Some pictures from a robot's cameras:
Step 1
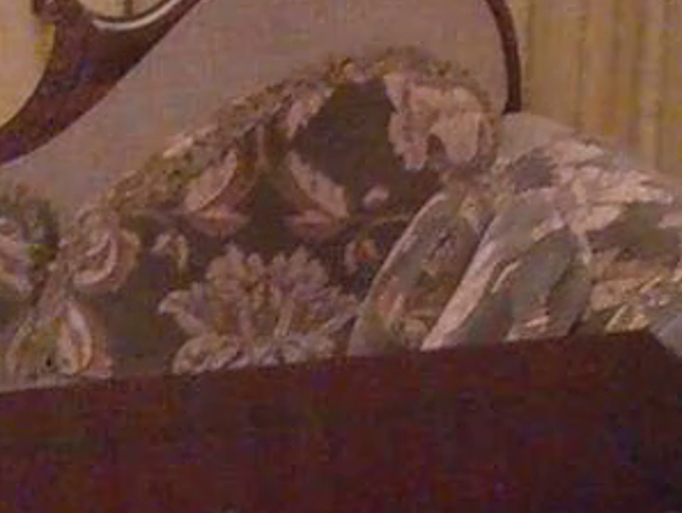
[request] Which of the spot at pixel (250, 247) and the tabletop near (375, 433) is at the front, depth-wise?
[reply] The tabletop near (375, 433).
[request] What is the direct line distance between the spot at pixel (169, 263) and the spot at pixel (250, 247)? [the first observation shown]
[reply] Approx. 0.13 meters.
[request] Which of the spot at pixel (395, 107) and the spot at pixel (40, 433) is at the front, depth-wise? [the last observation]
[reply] The spot at pixel (40, 433).
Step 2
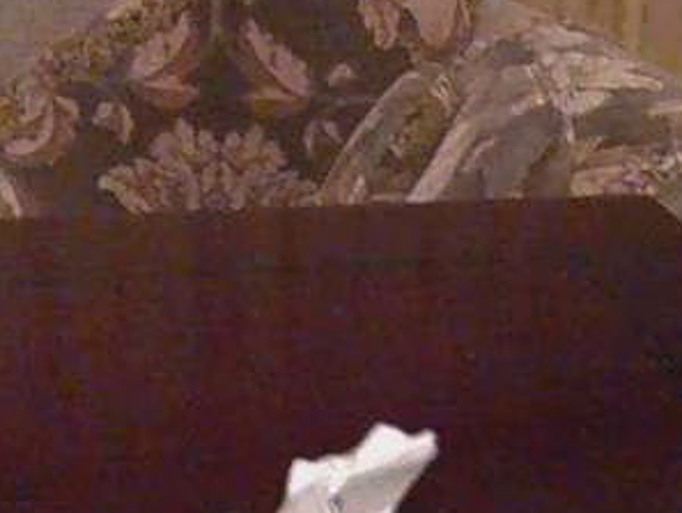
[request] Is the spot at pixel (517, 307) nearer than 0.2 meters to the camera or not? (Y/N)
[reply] N.
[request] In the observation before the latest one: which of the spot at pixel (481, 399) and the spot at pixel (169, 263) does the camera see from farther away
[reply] The spot at pixel (169, 263).
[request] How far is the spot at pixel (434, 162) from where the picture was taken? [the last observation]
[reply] Approx. 0.98 meters.
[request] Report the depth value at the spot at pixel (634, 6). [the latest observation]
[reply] Approx. 2.19 meters.
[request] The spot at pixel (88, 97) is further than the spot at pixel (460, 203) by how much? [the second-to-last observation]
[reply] Approx. 0.41 meters.
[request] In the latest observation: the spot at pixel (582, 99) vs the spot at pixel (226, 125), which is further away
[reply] The spot at pixel (226, 125).
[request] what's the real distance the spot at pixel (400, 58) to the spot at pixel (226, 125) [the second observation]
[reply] Approx. 0.27 meters.
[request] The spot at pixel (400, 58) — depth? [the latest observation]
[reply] Approx. 1.31 meters.
